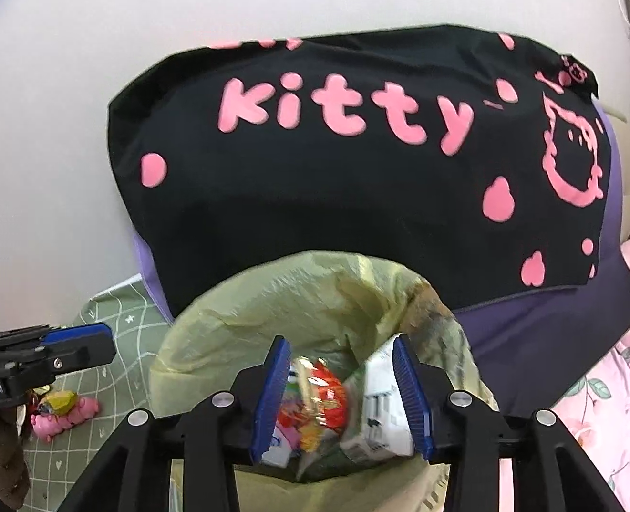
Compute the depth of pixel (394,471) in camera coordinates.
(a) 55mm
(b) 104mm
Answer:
(b) 104mm
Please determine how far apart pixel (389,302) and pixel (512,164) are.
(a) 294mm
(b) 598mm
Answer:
(a) 294mm
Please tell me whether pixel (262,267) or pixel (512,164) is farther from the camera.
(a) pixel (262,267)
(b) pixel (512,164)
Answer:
(b) pixel (512,164)
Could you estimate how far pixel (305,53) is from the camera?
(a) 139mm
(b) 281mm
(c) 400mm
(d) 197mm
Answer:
(b) 281mm
